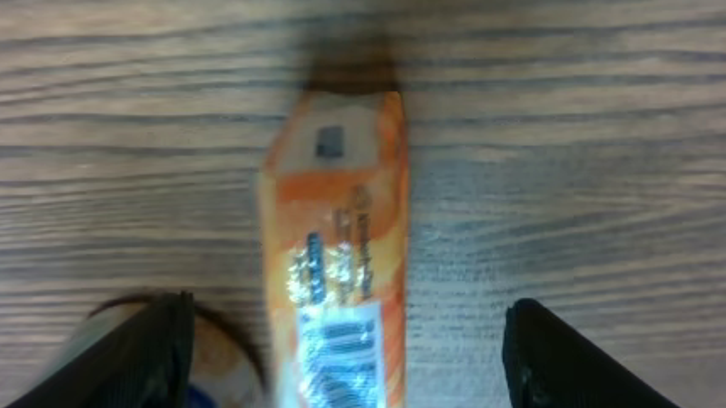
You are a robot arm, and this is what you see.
<question>Is the closest approach of the TCP's axis to the orange packet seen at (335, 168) within 0.4 inches? Answer in JSON.</question>
<answer>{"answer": false}</answer>
<question>Along the tool's pointing axis, how far past the tip is the orange packet? Report lengths in inches. Answer in JSON.</question>
<answer>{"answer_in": 0.5}</answer>
